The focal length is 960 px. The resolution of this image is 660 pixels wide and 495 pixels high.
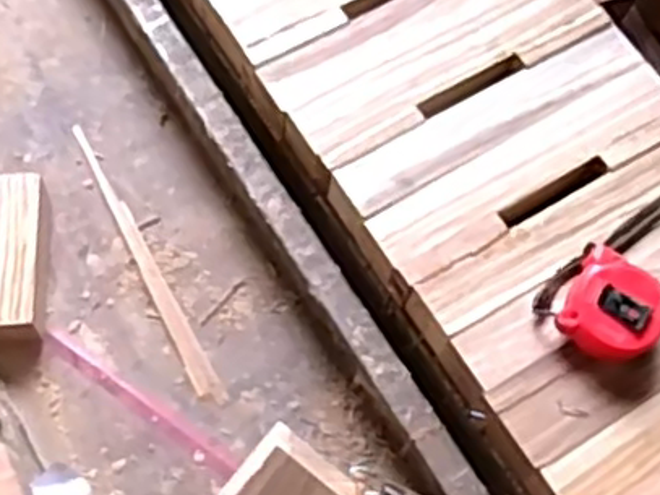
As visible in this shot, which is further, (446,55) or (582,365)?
(446,55)

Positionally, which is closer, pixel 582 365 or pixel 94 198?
pixel 582 365

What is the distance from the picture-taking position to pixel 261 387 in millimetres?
696

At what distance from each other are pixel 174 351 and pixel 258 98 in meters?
0.196

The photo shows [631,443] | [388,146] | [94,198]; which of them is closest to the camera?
[631,443]

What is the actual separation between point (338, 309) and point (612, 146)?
22.6cm

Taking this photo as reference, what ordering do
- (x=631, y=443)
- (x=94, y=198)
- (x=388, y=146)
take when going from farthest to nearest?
(x=94, y=198) → (x=388, y=146) → (x=631, y=443)

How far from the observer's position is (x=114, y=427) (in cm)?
67.9

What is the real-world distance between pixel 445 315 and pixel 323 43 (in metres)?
0.224

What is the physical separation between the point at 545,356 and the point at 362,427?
14.7 centimetres

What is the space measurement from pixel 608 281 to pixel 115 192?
37.6cm

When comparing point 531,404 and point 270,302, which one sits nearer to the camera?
point 531,404

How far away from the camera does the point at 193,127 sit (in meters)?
0.749

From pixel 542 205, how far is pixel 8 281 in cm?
37.7

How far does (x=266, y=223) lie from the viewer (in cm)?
69.9

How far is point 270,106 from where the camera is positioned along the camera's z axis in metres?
0.705

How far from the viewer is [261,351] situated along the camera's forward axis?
708mm

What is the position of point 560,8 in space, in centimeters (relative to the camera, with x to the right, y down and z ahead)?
(17.2, -17.8, 72.5)

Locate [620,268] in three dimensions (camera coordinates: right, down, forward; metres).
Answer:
(0.184, 0.013, 0.612)

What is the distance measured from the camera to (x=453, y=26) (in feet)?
2.340

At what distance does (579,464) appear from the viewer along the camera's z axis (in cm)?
59.4

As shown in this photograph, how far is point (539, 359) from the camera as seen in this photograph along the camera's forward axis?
2.033 ft

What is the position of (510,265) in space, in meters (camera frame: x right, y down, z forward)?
(0.120, 0.012, 0.644)
